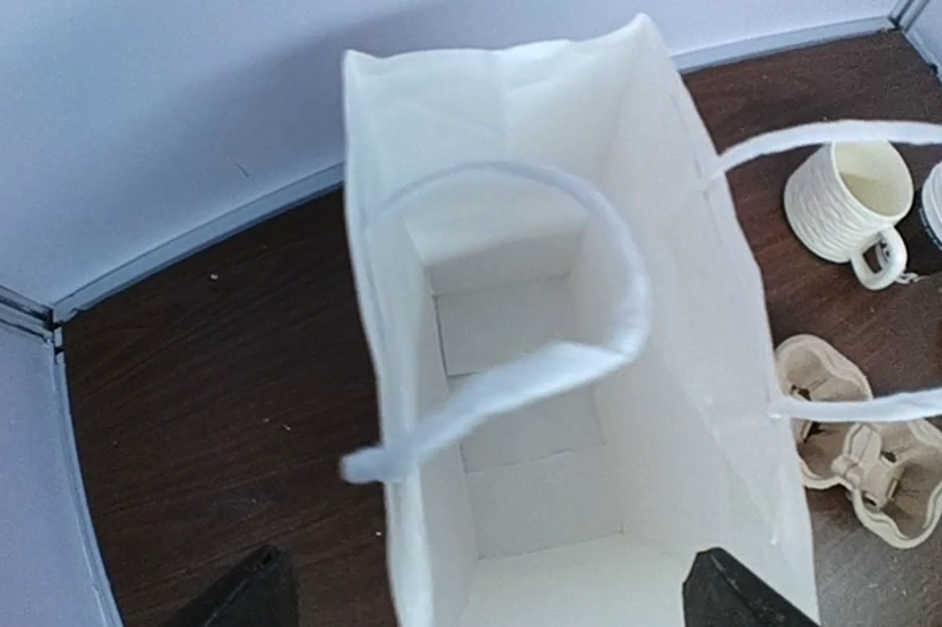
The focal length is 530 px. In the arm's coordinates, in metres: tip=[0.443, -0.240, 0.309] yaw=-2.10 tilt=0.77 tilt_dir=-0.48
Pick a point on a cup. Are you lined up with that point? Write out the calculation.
Cup: at (941, 225)
Going straight down, the gripper lands at: (510, 517)
Error right in the image ~ 0.353 m
Error up in the image ~ 0.193 m
Image right, in the arm's axes = (cos(yaw), sin(yaw)) = (cos(-2.10), sin(-2.10)) = (-0.505, -0.863)
Image up, in the arm's axes = (-sin(yaw), cos(yaw)) = (0.863, -0.505)
Move = error right * image right + error up * image up = 0.353 * (-0.505, -0.863) + 0.193 * (0.863, -0.505) = (-0.012, -0.402) m
Target = tip + move = (0.443, -0.240) + (-0.012, -0.402) = (0.431, -0.642) m
Length of the move = sqrt((-0.012)**2 + (-0.402)**2) = 0.402 m
Lined up (within 0.02 m)? 0.402 >= 0.02, so no
